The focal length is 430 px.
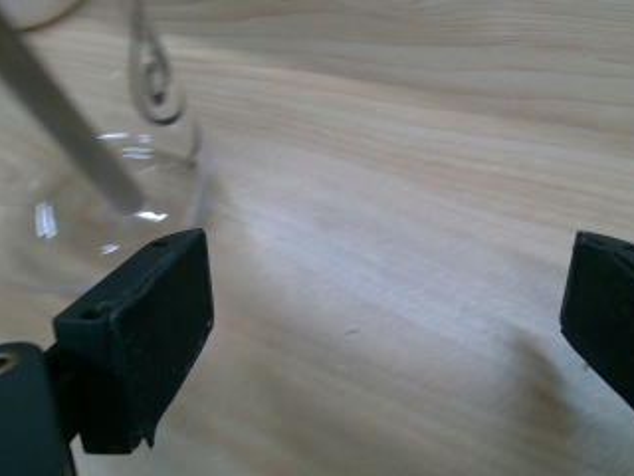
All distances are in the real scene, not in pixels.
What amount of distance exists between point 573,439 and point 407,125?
10.8 centimetres

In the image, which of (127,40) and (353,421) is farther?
(127,40)

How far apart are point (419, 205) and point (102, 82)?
0.147m

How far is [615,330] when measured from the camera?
72mm

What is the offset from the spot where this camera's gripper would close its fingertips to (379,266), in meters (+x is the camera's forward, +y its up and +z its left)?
(0.011, -0.002, 0.000)

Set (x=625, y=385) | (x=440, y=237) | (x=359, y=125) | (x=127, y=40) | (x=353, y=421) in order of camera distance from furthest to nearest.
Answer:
(x=127, y=40)
(x=359, y=125)
(x=440, y=237)
(x=353, y=421)
(x=625, y=385)

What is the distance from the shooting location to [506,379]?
10.1 cm

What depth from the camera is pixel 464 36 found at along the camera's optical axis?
176 millimetres

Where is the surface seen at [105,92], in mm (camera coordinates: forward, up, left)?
(186, 61, 87)

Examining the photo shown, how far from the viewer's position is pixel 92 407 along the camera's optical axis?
0.214 ft

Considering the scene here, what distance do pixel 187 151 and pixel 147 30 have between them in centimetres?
8.9

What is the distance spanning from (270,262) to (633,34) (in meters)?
0.171

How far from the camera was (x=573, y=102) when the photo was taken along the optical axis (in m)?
0.148

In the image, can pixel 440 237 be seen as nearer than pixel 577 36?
Yes

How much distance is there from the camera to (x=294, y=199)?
0.462 ft

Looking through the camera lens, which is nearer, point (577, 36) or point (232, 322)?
point (232, 322)

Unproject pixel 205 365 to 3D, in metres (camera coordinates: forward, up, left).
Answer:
(0.114, -0.033, 0.029)

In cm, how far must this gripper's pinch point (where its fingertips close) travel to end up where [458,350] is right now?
2.9

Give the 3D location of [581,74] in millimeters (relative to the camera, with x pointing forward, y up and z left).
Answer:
(155, 62, -100)

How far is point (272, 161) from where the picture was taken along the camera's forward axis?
0.151 m

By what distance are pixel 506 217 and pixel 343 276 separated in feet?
0.172

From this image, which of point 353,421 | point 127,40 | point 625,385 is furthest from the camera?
point 127,40

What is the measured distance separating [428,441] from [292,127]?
0.113 m

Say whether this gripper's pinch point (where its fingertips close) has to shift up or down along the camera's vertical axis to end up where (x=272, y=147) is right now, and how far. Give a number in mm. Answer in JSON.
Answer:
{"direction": "up", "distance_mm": 39}

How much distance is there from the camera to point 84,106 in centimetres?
18.2

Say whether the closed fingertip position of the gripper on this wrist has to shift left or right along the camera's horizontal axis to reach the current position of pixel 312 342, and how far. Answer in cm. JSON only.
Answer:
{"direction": "left", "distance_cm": 1.9}

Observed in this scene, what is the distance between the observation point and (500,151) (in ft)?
0.460
